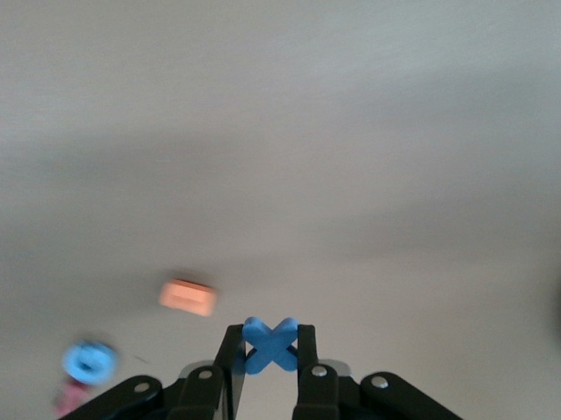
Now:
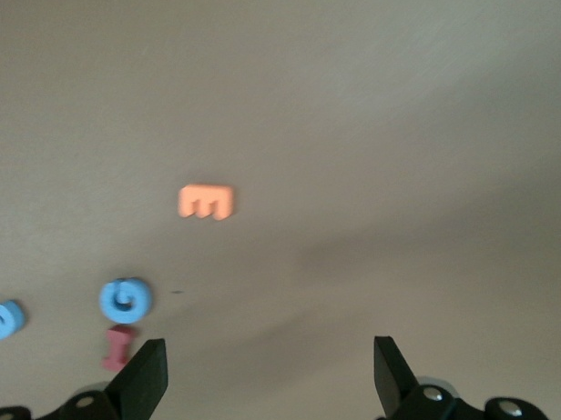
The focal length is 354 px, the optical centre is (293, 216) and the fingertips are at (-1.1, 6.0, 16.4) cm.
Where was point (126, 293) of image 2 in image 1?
[92, 357]
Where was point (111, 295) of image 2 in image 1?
[76, 356]
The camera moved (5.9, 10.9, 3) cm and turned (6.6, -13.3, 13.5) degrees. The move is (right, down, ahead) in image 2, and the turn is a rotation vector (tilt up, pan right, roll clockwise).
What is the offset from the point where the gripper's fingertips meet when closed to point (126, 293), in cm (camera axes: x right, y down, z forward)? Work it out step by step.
Same point in image 1: (92, 357)
Lens distortion: small
Without the rotation = (92, 357) rotated by (-6.6, 13.3, -13.5) degrees = (221, 425)
Disparity in y = 425 - 293 = 132 px
Pixels from centre = 425 - 216 = 209 px
Depth = (focal length × move down - pixels from centre × move ahead) / disparity = (354 × 10.9 - 209 × 3) / 132 = (3858.6 - 627) / 132 = 3231.6 / 132 = 24.5 cm
Right of the camera ≈ -11.7 cm
Down from the camera ≈ 5.5 cm
From the fingertips = (right, down, depth) - fingertips = (-11.7, 5.5, 24.5) - (-1.1, 6.0, 16.4) = (-10.6, -0.5, 8.1) cm
Between the fingers? no
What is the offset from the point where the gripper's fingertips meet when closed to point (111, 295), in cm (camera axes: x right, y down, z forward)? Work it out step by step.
Same point in image 1: (76, 356)
Lens distortion: small
Without the rotation = (76, 356) rotated by (-6.6, 13.3, -13.5) degrees = (207, 426)
Disparity in y = 426 - 295 = 131 px
Pixels from centre = 426 - 216 = 210 px
Depth = (focal length × move down - pixels from centre × move ahead) / disparity = (354 × 10.9 - 210 × 3) / 131 = (3858.6 - 630) / 131 = 3228.6 / 131 = 24.6 cm
Right of the camera = (x - centre x) × depth / focal length = (111 - 293) × 24.6 / 354 = -12.6 cm
Down from the camera = (y - centre y) × depth / focal length = (295 - 216) × 24.6 / 354 = 5.5 cm
From the fingertips = (right, down, depth) - fingertips = (-12.6, 5.5, 24.6) - (-1.1, 6.0, 16.4) = (-11.5, -0.5, 8.2) cm
Between the fingers? no
